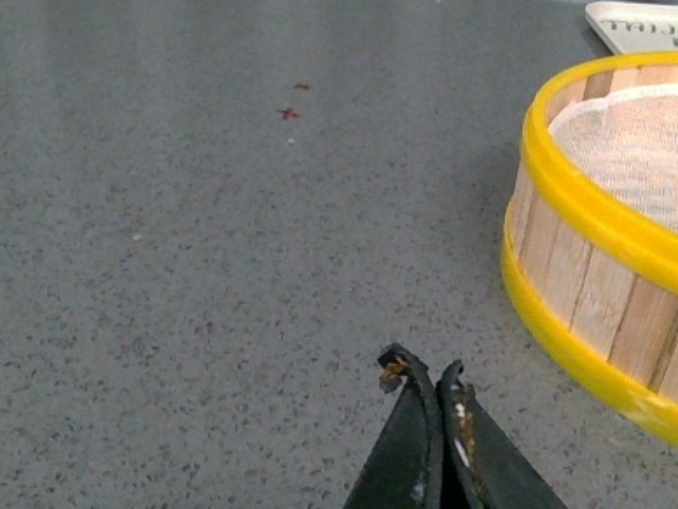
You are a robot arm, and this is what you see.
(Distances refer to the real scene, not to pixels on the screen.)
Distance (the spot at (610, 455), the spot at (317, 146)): 0.239m.
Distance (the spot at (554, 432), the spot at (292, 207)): 0.168m.
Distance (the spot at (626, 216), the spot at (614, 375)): 0.054m.
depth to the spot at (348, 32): 0.587m.
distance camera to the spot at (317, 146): 0.397m.
